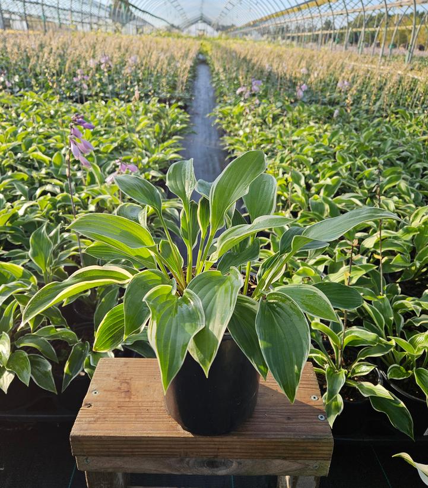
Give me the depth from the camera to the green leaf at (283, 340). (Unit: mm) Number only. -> 836
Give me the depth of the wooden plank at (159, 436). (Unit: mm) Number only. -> 939
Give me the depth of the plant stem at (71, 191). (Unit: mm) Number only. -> 1515
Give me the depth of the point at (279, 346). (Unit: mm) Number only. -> 830
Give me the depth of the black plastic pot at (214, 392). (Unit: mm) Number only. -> 911
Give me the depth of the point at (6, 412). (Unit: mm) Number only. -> 1455
